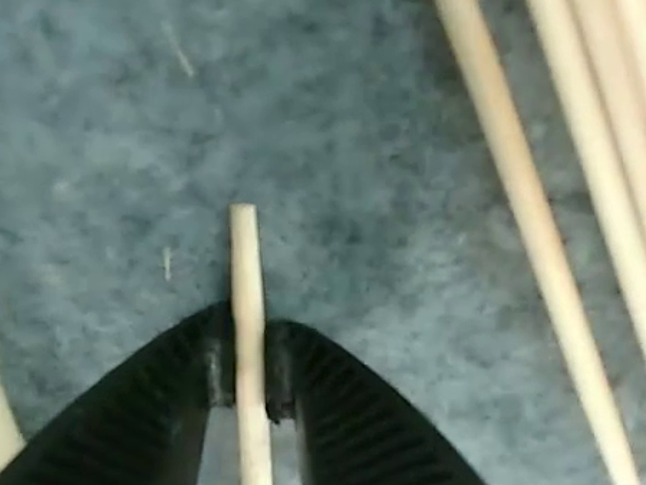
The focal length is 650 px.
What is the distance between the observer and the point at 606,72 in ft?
0.333

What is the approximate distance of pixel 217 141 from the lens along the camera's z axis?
0.105 metres

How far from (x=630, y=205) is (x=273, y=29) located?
6.6 cm

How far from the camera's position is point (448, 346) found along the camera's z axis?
0.121 meters

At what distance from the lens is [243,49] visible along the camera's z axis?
0.099m

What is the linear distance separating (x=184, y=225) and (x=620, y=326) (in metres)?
0.081

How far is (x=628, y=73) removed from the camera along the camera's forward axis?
102mm

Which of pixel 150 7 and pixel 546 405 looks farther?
pixel 546 405

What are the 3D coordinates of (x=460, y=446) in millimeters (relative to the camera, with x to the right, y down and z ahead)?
(26, 39, 130)

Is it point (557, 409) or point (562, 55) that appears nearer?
point (562, 55)

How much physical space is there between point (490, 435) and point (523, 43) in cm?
7.3

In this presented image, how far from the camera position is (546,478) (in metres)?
0.133

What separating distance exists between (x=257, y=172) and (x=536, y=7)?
0.164ft

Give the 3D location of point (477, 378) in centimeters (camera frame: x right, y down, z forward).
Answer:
(2.9, 2.5, 12.4)

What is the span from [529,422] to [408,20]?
79mm

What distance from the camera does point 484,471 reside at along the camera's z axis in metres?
0.133

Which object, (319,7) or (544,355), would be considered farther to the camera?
(544,355)

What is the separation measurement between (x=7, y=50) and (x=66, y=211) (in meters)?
0.027

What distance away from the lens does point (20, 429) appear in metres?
0.125

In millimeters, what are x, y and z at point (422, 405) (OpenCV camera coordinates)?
(19, 31, 126)

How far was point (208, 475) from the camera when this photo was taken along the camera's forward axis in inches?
5.12
